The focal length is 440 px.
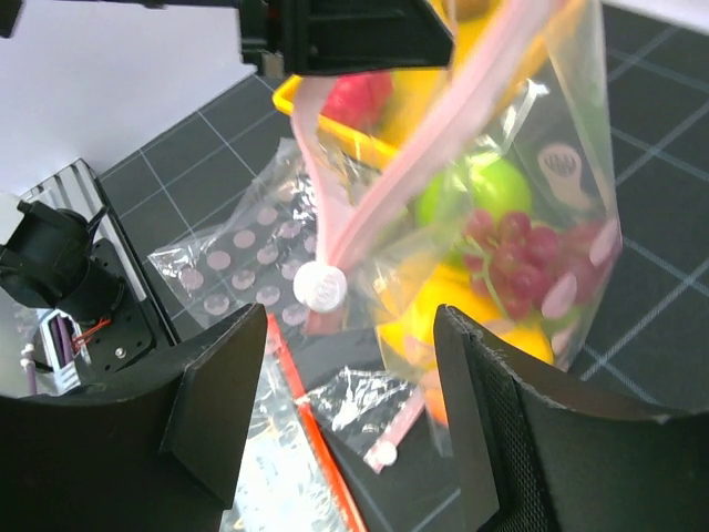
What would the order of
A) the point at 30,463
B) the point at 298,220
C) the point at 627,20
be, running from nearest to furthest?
the point at 30,463 < the point at 298,220 < the point at 627,20

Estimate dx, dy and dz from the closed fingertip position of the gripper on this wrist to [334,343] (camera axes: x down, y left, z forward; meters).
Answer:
(0.056, 0.018, 0.267)

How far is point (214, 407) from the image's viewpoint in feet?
0.32

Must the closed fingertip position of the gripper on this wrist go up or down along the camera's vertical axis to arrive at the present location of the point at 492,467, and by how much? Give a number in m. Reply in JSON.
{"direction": "down", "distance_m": 0.022}

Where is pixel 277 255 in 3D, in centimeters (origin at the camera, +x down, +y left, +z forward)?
(-1.1, 8.9, 49.0)

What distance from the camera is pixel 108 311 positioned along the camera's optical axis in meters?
0.48

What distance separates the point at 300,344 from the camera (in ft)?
1.39

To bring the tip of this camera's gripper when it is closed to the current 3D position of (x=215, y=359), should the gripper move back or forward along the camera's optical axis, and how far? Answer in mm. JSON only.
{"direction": "back", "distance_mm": 53}

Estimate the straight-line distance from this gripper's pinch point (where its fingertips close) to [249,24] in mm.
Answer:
115

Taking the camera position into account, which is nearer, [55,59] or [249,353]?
[249,353]

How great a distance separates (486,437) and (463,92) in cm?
9.0

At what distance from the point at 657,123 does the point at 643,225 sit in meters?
0.14

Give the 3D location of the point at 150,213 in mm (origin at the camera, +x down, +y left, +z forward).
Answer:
(-70, 278, 583)

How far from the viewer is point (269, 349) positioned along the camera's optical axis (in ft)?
1.40

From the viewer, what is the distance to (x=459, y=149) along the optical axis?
0.13 m

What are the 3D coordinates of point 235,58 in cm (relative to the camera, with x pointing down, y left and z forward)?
(-34.0, 19.8, 70.7)

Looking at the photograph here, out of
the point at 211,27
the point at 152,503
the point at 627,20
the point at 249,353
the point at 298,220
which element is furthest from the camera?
the point at 211,27

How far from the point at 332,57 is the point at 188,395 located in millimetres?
170

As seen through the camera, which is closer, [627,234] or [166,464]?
[166,464]

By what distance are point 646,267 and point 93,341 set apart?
1.847 ft

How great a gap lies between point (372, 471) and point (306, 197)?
312 millimetres

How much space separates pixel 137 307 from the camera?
0.49 meters

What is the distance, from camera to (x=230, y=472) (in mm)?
112

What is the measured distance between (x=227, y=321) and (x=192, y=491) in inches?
1.81

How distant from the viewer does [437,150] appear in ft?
0.42

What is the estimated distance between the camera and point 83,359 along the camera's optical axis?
0.47m

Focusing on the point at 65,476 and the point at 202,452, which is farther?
the point at 202,452
